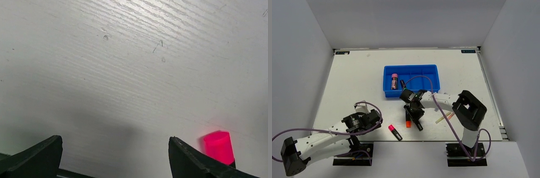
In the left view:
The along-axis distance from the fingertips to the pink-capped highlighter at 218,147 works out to 2.5 centimeters.
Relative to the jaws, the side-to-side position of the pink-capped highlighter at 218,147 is 10.0 centimeters right.
